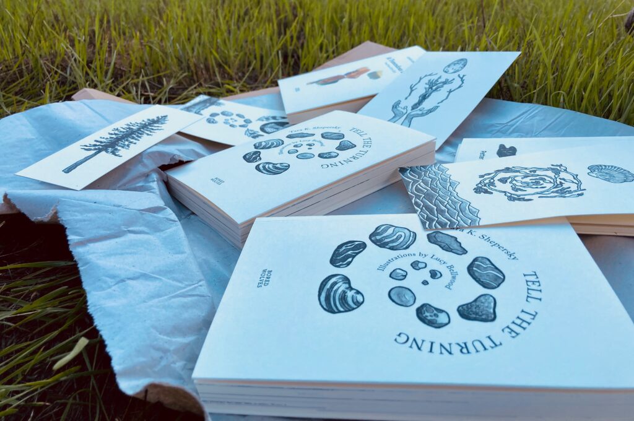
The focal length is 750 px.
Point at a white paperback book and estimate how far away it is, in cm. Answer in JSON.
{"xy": [298, 169], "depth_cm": 57.5}
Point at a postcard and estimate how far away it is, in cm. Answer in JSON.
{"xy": [108, 147], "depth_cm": 60.5}
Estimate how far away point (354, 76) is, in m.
0.777
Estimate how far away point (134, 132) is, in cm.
62.8
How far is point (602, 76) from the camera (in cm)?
69.3
